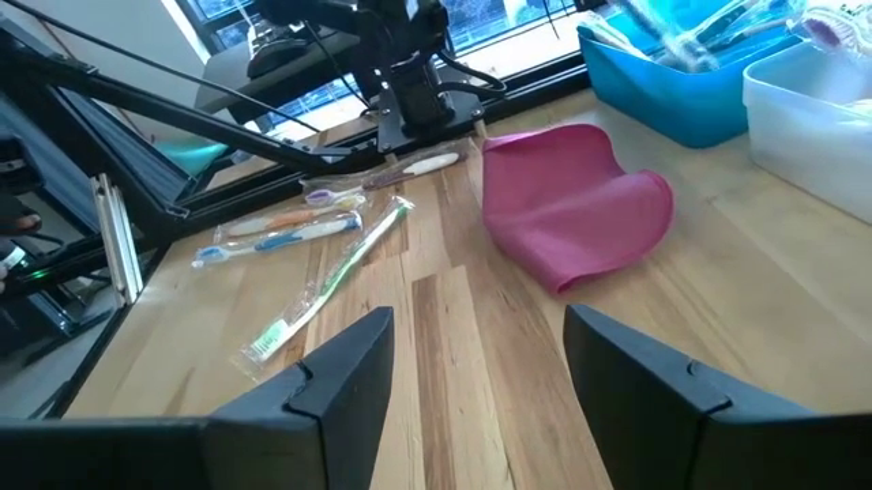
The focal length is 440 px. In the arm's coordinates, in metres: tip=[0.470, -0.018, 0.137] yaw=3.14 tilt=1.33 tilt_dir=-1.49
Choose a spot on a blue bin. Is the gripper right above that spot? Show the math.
Blue bin: at (688, 106)
Spot straight below the gripper: below the image
Gap right in the image ~ 0.152 m
Gap up in the image ~ 0.252 m
Image right, in the arm's axes = (cos(yaw), sin(yaw)) = (cos(3.14), sin(3.14)) = (-1.000, 0.002)
Image up, in the arm's axes = (-sin(yaw), cos(yaw)) = (-0.002, -1.000)
Move = gap right * image right + gap up * image up = 0.152 * (-1.000, 0.002) + 0.252 * (-0.002, -1.000) = (-0.153, -0.252) m
Goal = tip + move = (0.470, -0.018) + (-0.153, -0.252) = (0.317, -0.270) m
Distance to move = sqrt((-0.153)**2 + (-0.252)**2) = 0.295 m
Lined up (within 0.02 m)? 0.295 >= 0.02, so no
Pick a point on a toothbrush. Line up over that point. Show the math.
Toothbrush: at (265, 223)
Spot straight below the gripper: below the image
Gap right in the image ~ -0.269 m
Gap up in the image ~ 0.346 m
Image right, in the arm's axes = (cos(yaw), sin(yaw)) = (cos(3.14), sin(3.14)) = (-1.000, 0.002)
Image up, in the arm's axes = (-sin(yaw), cos(yaw)) = (-0.002, -1.000)
Move = gap right * image right + gap up * image up = -0.269 * (-1.000, 0.002) + 0.346 * (-0.002, -1.000) = (0.268, -0.347) m
Goal = tip + move = (0.470, -0.018) + (0.268, -0.347) = (0.738, -0.365) m
Distance to move = sqrt(0.268**2 + (-0.347)**2) = 0.438 m
Lined up before the move (within 0.02 m)? 0.438 >= 0.02, so no
